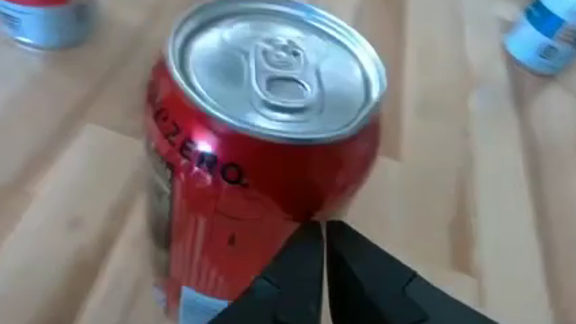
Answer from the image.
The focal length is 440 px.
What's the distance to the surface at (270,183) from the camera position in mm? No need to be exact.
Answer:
roughly 99 millimetres
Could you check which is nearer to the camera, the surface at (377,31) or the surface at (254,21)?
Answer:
the surface at (254,21)
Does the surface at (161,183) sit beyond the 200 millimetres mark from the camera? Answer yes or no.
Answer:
no
